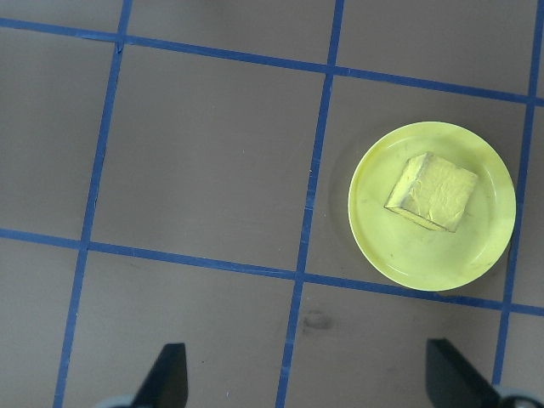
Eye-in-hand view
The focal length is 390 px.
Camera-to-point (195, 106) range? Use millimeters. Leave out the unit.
443

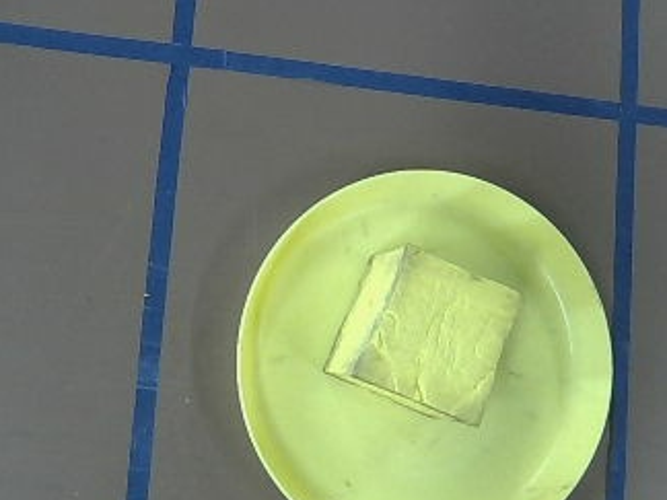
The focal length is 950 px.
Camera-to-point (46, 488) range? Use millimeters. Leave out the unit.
421

